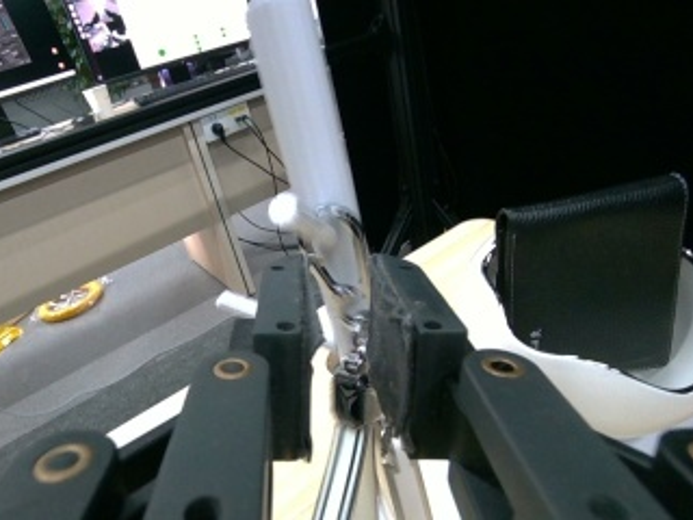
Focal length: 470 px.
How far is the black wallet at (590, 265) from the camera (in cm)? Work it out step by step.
Physical size: about 10.1 cm
Opposite edges: (495, 256), (676, 274)
Size in the image = sqrt((676 - 495)^2 + (274 - 256)^2) = 182 px
Depth = focal length * physical size / size in the image = 470 * 10.1 / 182 = 26.1 cm
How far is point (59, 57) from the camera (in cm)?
163.5
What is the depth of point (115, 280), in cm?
228.3
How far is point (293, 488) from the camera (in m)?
0.29
